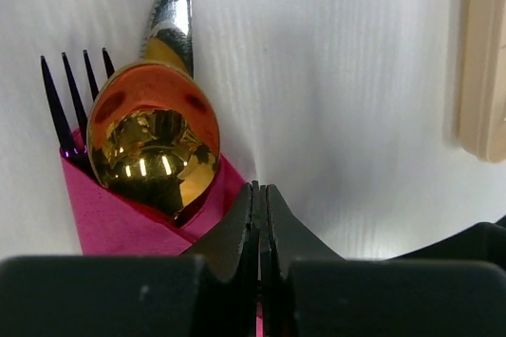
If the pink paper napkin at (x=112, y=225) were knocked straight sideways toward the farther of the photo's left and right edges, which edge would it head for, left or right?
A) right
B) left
A
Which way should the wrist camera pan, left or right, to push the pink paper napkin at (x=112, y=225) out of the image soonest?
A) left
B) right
B
